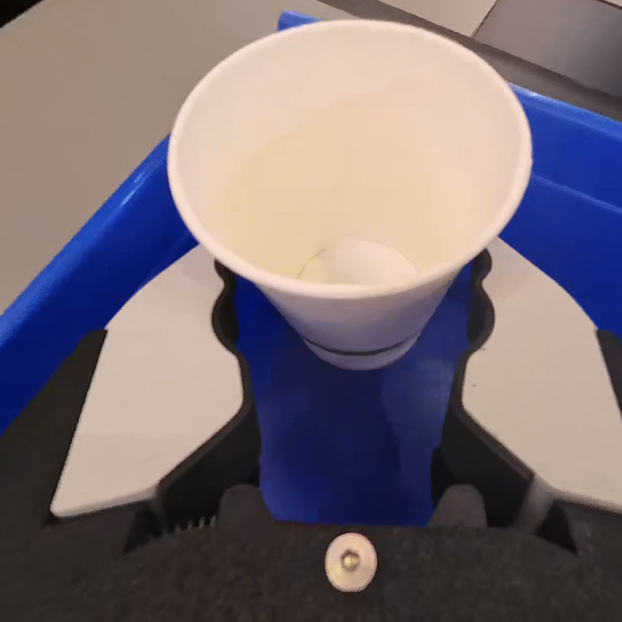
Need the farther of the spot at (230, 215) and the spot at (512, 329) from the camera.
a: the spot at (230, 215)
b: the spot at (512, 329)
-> a
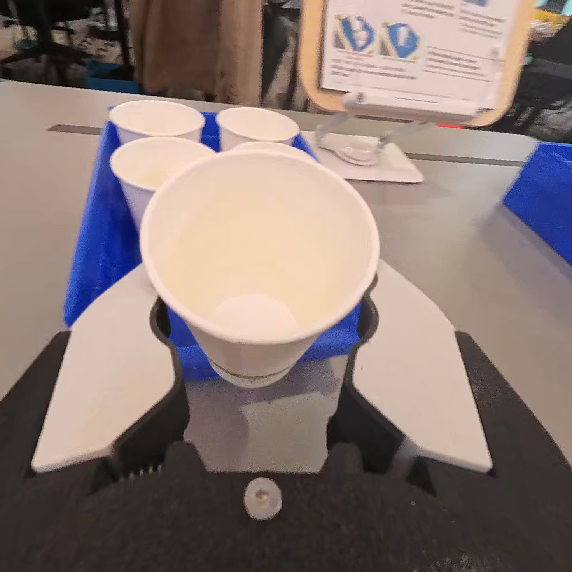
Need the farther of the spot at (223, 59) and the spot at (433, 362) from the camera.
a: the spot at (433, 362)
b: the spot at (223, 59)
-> b
